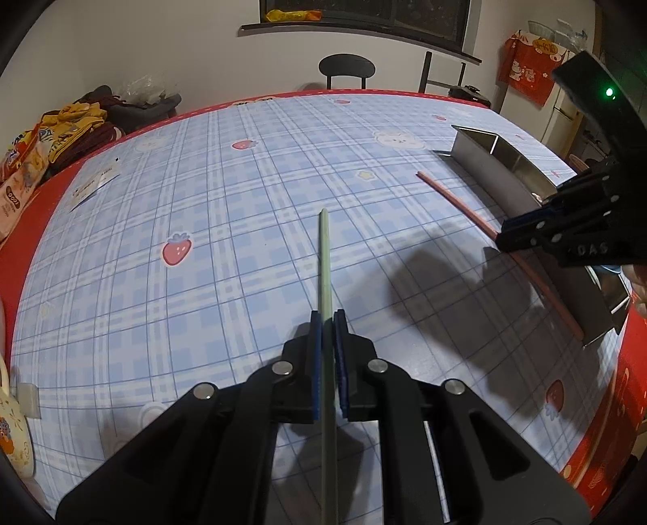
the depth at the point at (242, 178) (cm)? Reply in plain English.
Around 21.3 cm.
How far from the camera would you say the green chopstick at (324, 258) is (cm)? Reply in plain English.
Maybe 15.8 cm.
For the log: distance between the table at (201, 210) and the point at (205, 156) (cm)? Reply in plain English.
It's about 10.4 cm.
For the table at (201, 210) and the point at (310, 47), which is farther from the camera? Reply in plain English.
The point at (310, 47) is the more distant one.
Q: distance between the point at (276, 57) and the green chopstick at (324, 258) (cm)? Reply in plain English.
Around 116.9 cm.
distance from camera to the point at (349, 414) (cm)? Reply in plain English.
I'd estimate 6.5 cm.
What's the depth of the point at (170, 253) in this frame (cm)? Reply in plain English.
About 15.7 cm.
